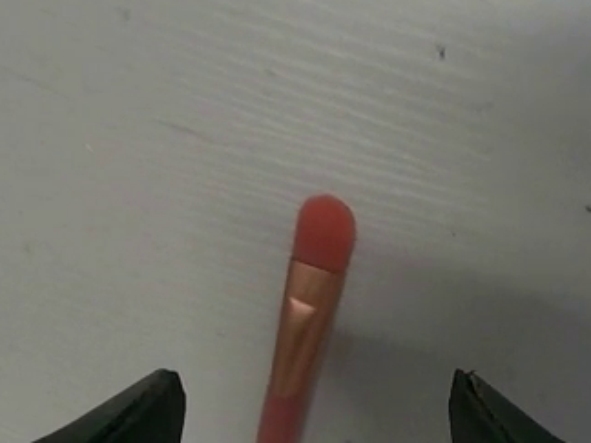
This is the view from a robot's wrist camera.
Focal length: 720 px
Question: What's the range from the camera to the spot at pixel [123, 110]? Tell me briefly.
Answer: The camera sees the spot at pixel [123, 110] at a depth of 200 millimeters.

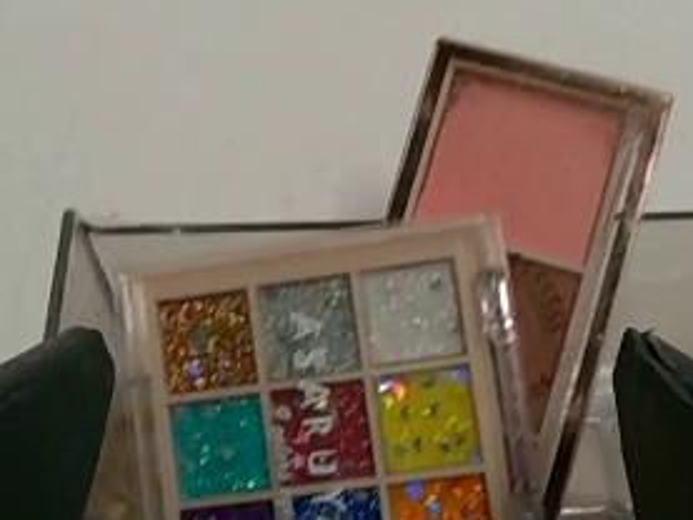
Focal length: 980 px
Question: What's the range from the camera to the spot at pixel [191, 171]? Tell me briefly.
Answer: The camera sees the spot at pixel [191, 171] at a depth of 281 millimeters.

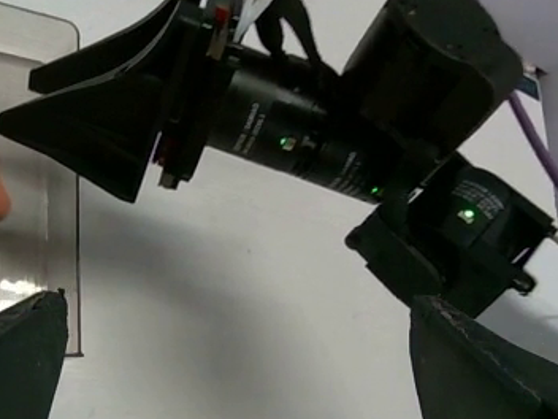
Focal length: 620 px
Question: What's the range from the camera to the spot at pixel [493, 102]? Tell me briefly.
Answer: The camera sees the spot at pixel [493, 102] at a depth of 268 millimeters.

